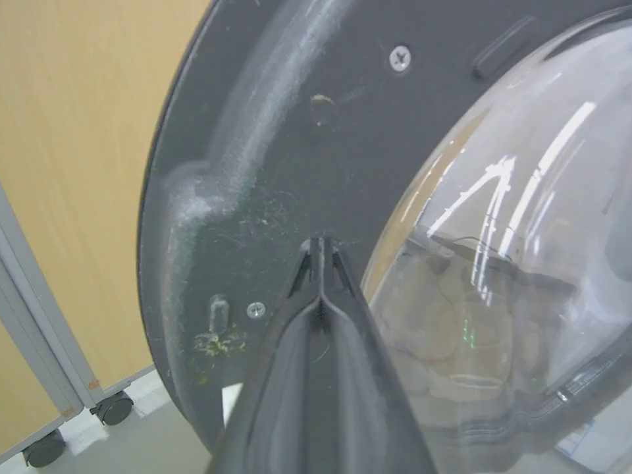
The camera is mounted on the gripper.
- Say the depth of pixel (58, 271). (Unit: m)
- 0.435 m.
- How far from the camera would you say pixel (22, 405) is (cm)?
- 47.0 cm.
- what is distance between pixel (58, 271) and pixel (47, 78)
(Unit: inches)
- 9.6 in.
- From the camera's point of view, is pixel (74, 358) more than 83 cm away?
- No.
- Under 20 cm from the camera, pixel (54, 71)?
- No.
